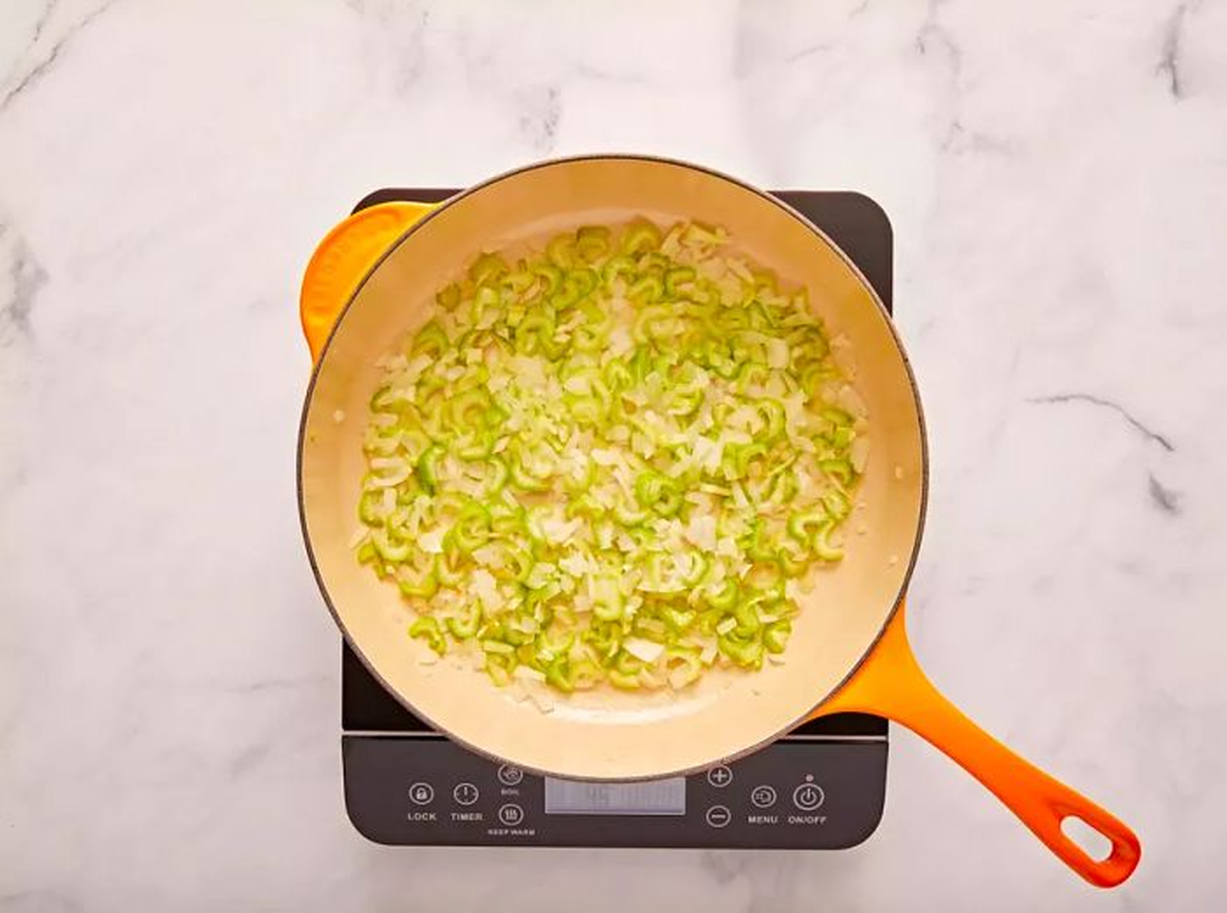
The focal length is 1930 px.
Prompt: Could you estimate how far the orange pan handle at <980, 756> is from the camera (centimetres)?
Response: 91.1

Prompt: Distance between the pan rim at <710, 174> and the surface at <382, 454> please
(Unit: centimetres)
Response: 23.5

Prompt: Between the orange cast iron skillet at <712, 710> and the orange pan handle at <980, 756>, how far is it (centimetres)?
Response: 15.4

Prompt: In this picture, how far from the camera is the orange cast iron skillet (centimetres)?
Response: 100.6

Prompt: From where this photo was taken, how far away is the pan rim (centimetres)?
Response: 92.4

Prompt: please estimate depth for the cooktop control panel
(Unit: centimetres)
Response: 102.3

